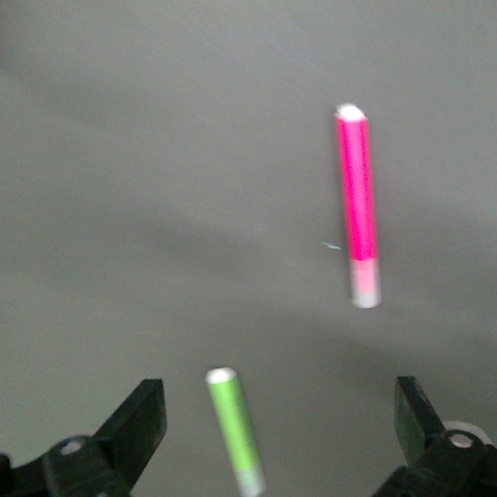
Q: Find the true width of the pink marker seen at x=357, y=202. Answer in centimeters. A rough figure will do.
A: 2 cm
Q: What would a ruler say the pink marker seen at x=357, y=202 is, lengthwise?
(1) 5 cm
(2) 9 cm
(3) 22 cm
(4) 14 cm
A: (4)
